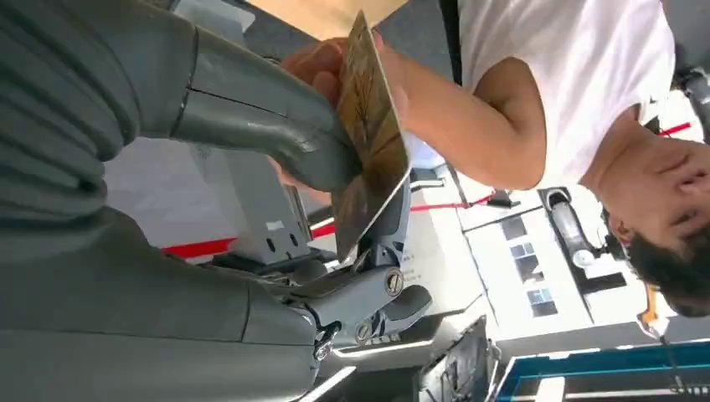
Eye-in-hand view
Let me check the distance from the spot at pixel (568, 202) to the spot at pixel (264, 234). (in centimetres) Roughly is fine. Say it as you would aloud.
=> one hundred thirty-six centimetres
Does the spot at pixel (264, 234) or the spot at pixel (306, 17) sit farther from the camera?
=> the spot at pixel (264, 234)
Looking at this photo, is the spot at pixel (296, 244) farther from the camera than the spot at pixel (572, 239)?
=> no
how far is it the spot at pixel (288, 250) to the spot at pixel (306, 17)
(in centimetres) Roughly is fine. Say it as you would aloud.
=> eighty-nine centimetres
